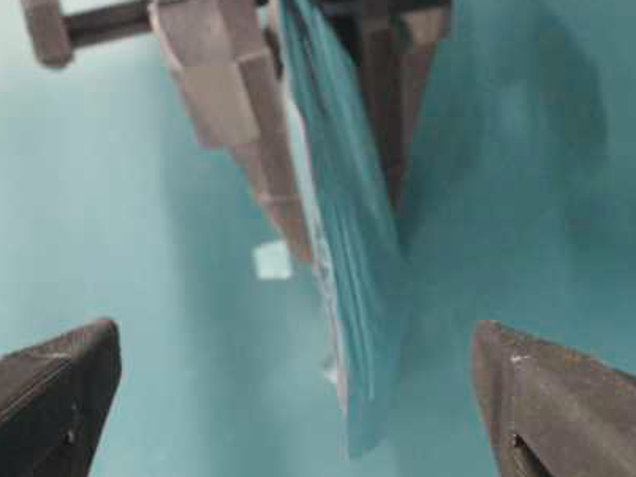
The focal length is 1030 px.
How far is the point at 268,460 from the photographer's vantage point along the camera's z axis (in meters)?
0.356

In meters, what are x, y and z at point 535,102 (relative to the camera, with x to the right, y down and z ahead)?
(0.078, -0.049, 0.376)

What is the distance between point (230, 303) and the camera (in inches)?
14.38

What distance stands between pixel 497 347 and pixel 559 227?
0.791ft

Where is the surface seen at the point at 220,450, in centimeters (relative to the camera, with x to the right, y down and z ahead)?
(-3.4, 7.4, 35.7)

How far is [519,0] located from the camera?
0.382 meters

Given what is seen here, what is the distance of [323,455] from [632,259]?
12.9 centimetres

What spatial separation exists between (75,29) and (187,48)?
1.24 inches

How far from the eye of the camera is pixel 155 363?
36.2 cm

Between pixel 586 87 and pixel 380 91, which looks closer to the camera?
pixel 380 91

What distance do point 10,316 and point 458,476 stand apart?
16.9 centimetres

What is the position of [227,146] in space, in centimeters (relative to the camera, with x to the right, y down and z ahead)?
(-2.6, -2.6, 29.5)

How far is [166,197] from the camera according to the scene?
37.2 cm

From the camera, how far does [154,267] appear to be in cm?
36.8

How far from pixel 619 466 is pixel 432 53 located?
21.8cm

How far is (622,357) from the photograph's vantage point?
1.183 feet

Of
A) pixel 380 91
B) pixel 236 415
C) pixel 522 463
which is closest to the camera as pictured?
pixel 522 463

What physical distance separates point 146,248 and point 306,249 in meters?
0.078

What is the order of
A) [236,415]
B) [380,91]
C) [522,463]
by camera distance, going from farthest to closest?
1. [236,415]
2. [380,91]
3. [522,463]

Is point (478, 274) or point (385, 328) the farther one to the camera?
point (478, 274)

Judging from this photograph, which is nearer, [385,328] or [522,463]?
[522,463]

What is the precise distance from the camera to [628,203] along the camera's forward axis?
0.369 metres

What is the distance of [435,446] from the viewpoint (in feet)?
1.170
